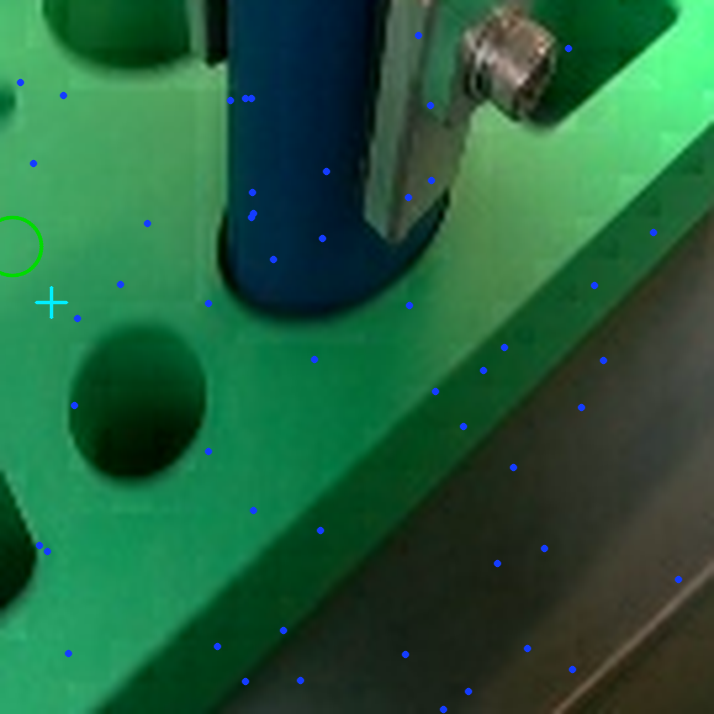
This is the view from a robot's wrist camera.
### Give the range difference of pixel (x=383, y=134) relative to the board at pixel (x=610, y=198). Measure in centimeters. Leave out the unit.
-5.9

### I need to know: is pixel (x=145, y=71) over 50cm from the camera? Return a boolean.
false

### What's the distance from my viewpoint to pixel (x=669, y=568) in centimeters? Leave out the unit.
20.7

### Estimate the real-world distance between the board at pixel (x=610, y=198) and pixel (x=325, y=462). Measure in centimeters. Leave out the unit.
7.9

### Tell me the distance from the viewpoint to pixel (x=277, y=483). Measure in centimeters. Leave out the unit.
15.6

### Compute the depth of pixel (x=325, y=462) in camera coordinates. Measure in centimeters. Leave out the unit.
15.8

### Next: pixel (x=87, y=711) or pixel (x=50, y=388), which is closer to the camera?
pixel (x=87, y=711)

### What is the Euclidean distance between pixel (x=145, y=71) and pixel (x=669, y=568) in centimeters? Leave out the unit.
18.2

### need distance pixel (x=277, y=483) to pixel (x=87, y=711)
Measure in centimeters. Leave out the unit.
4.4

